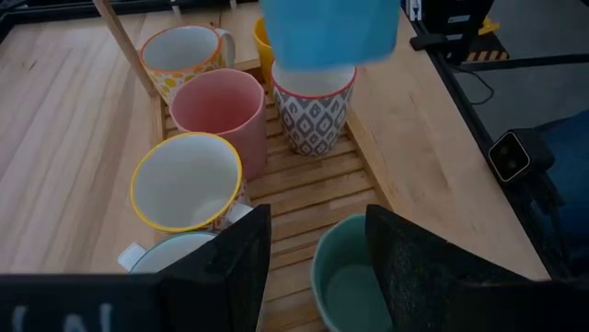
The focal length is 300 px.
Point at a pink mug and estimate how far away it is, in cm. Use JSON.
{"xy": [217, 105], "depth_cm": 32.9}
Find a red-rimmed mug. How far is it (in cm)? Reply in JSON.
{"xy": [314, 92], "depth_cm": 27.7}
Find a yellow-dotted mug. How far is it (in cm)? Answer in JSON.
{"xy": [180, 51], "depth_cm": 34.0}
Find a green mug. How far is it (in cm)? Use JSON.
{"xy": [344, 284], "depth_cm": 27.3}
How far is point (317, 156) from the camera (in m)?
0.365
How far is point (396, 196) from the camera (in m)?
0.319
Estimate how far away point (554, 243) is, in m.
0.298
